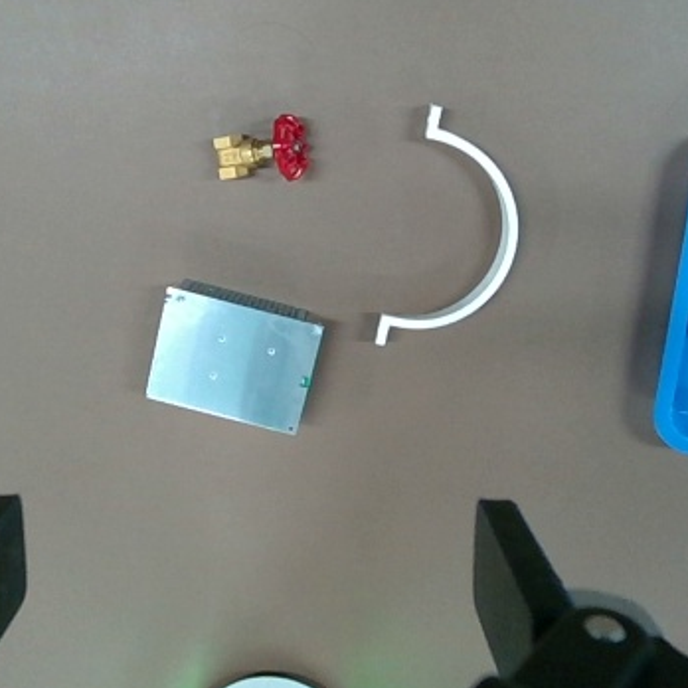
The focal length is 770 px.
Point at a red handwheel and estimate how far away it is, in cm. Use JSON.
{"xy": [287, 129], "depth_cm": 58.5}
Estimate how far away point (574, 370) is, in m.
0.65
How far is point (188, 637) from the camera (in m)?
0.72
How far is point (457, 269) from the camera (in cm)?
63.8
